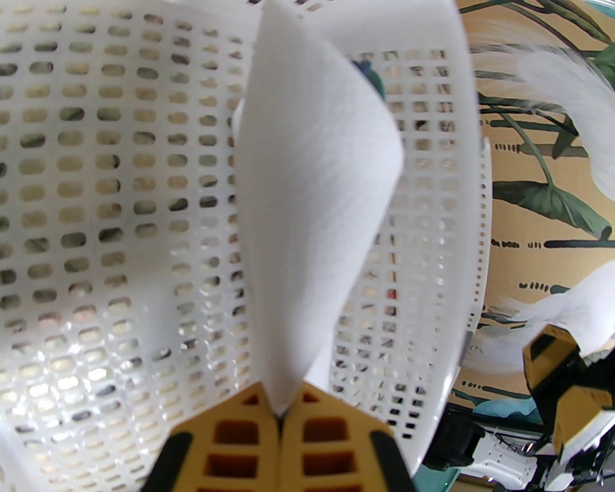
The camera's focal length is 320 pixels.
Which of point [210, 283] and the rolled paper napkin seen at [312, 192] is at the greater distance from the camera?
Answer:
point [210, 283]
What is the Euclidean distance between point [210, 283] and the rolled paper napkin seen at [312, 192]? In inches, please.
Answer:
4.3 inches
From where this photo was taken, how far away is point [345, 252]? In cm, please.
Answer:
6.6 centimeters
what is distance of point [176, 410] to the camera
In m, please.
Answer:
0.146 meters
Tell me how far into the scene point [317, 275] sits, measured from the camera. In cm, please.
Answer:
6.5 centimeters
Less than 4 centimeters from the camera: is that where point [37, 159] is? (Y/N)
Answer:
N
